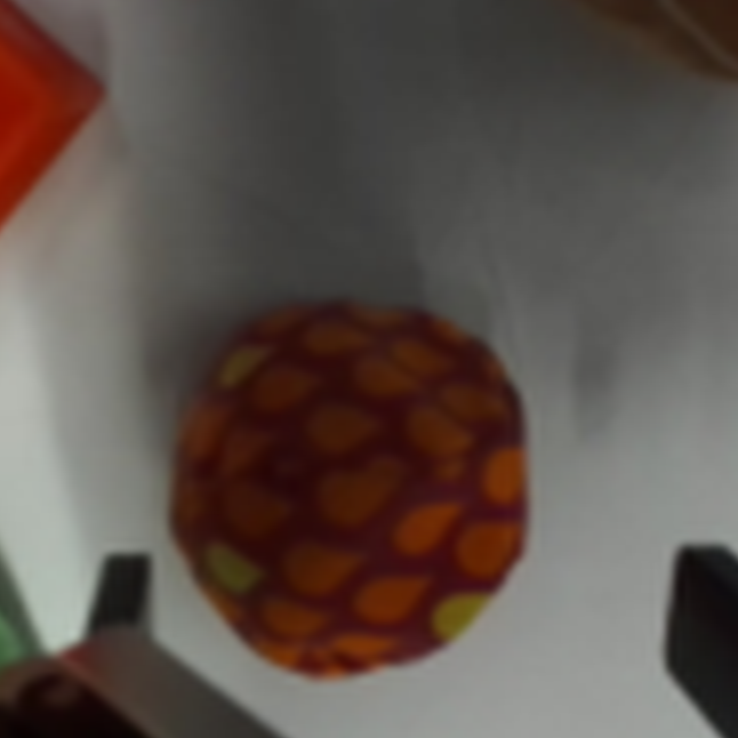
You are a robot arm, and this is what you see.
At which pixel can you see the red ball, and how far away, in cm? (356, 485), 15.7 centimeters
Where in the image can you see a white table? (645, 252)
